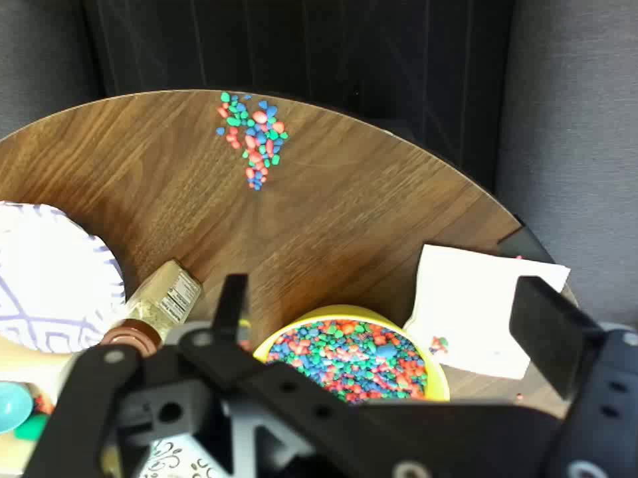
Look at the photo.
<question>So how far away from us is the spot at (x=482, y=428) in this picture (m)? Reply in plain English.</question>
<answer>The camera is separated from the spot at (x=482, y=428) by 0.09 m.</answer>
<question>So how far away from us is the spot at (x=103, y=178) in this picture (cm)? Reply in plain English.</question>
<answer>The camera is separated from the spot at (x=103, y=178) by 41 cm.</answer>
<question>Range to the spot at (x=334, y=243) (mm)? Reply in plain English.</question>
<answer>The depth of the spot at (x=334, y=243) is 429 mm.</answer>
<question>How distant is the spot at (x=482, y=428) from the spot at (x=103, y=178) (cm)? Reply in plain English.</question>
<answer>The spot at (x=482, y=428) lies at a distance from the spot at (x=103, y=178) of about 40 cm.</answer>
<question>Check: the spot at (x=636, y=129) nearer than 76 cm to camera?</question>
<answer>nope</answer>
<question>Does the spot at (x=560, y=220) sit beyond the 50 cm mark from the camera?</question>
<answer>yep</answer>
